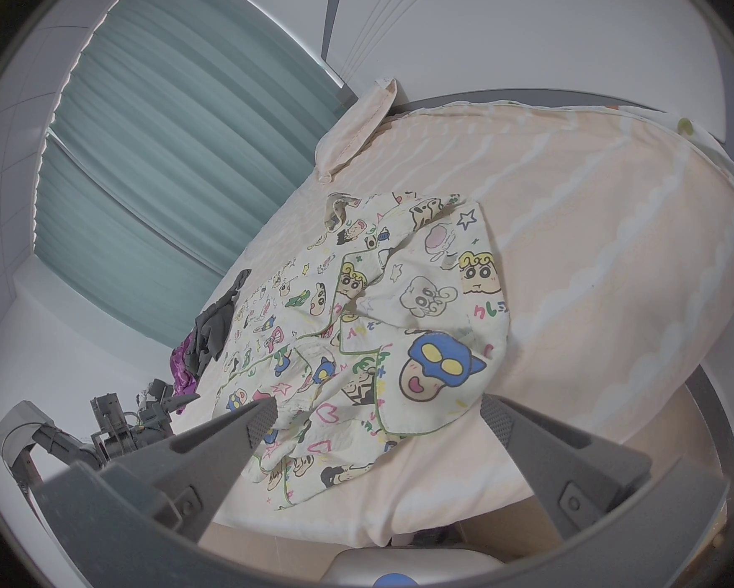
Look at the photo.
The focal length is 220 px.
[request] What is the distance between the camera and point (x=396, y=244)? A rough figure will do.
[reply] approximately 24 centimeters
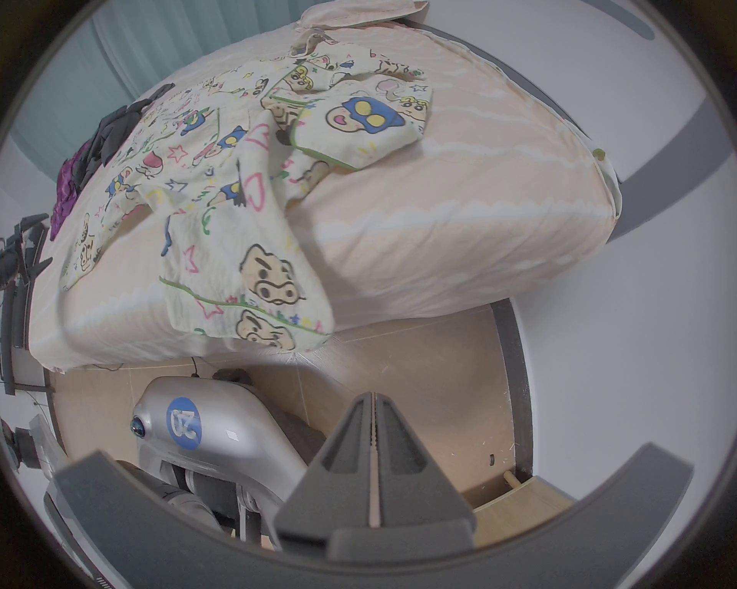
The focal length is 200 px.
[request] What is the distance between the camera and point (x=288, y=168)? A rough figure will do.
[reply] approximately 12 centimeters
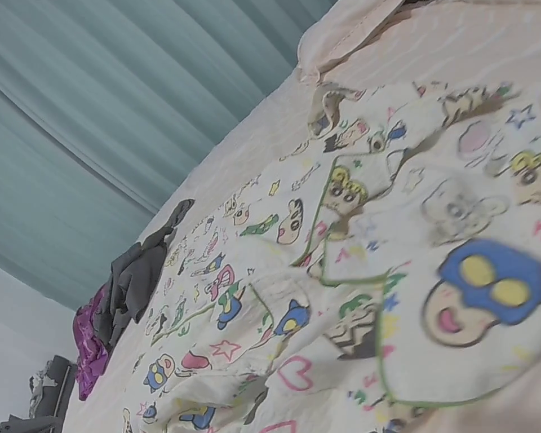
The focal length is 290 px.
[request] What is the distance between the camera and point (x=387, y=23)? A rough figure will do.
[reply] approximately 64 centimeters
